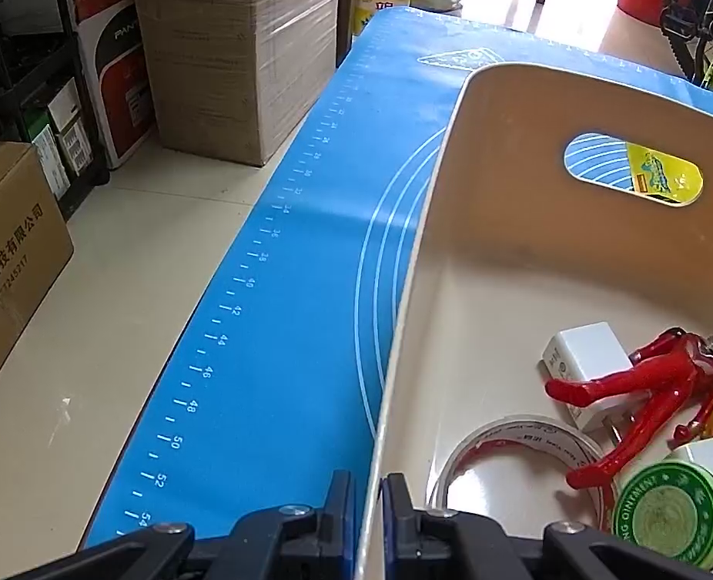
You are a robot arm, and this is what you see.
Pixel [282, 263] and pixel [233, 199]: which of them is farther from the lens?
pixel [233, 199]
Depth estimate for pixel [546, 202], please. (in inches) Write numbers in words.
twelve inches
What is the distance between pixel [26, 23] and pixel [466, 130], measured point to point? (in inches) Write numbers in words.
thirty-eight inches
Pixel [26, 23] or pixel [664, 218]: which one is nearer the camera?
pixel [664, 218]
